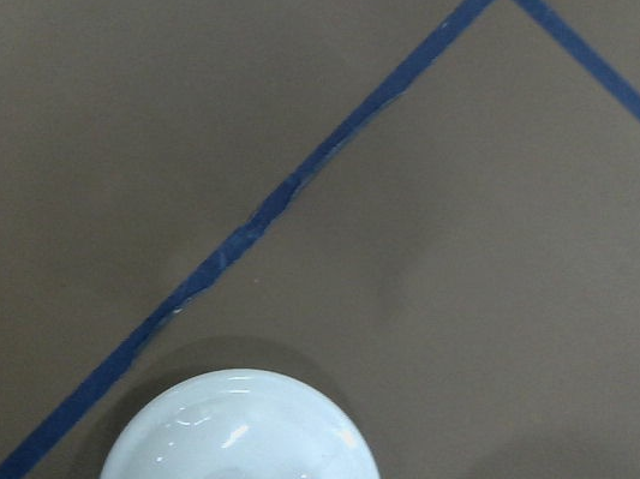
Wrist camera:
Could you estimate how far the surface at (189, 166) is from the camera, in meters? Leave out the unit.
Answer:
0.228
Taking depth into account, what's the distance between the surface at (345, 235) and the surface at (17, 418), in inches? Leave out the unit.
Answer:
5.8
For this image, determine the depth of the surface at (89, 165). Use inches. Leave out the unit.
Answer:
8.8
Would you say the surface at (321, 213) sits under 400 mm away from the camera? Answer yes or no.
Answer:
Yes.
